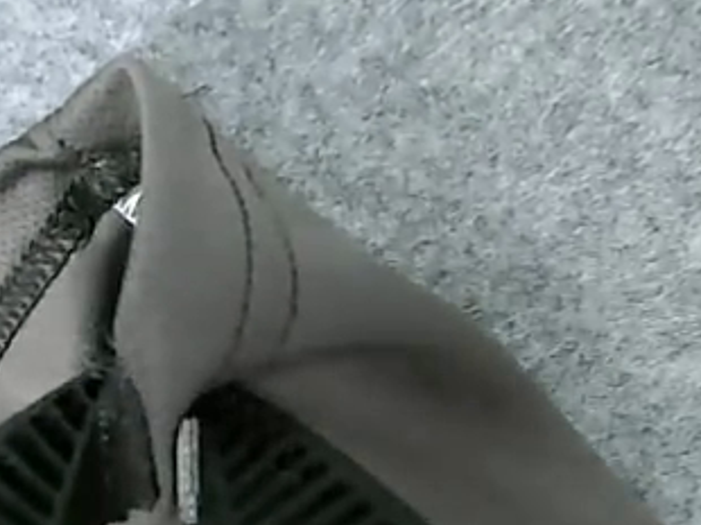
Of the two, the surface at (32, 442) and the surface at (118, 216), the one nearest the camera is the surface at (32, 442).
Of the two, the surface at (23, 161) and the surface at (598, 345), the one nearest the camera is the surface at (23, 161).
Of the two, the surface at (342, 216) and the surface at (136, 403), the one nearest the camera is the surface at (136, 403).
The surface at (211, 44) sits 0.148m from the camera.
Going straight from the surface at (136, 403) to the surface at (211, 44) covers 0.056m.
